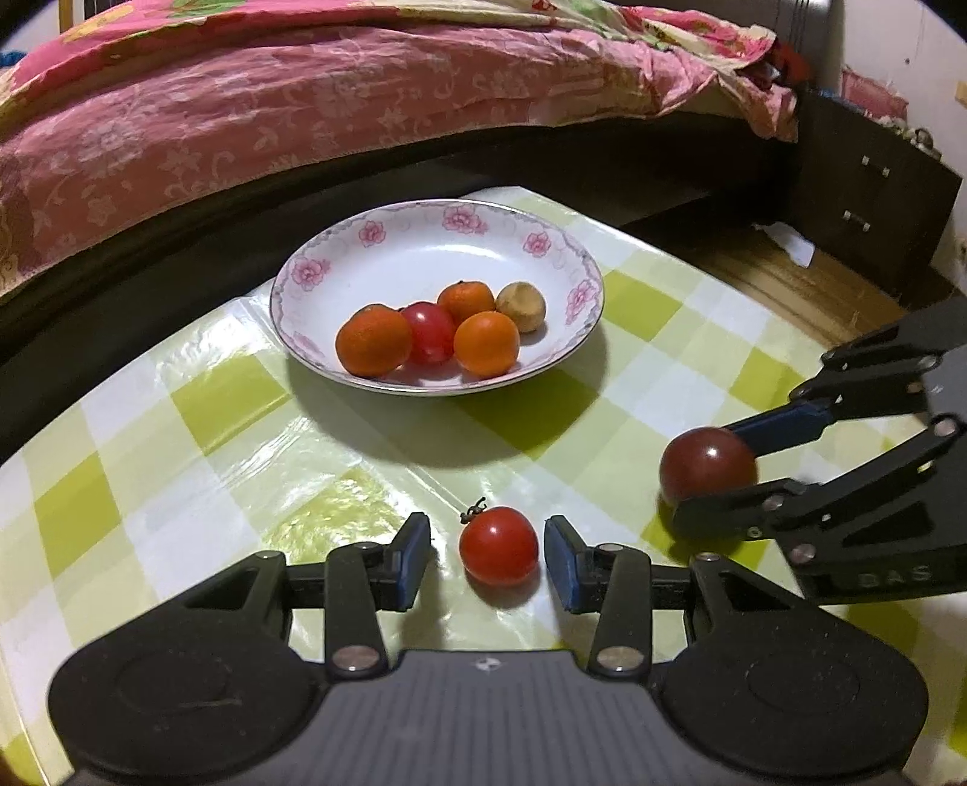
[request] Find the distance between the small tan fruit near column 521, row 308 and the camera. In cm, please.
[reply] About 22.7 centimeters
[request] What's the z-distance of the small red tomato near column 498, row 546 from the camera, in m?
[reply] About 0.153 meters
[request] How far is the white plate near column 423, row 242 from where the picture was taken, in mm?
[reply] About 293 millimeters
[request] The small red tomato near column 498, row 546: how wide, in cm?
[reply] About 2.8 centimeters
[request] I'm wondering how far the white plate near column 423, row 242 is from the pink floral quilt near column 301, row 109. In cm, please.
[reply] About 13.4 centimeters
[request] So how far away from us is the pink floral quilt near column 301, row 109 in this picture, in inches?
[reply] About 9.2 inches
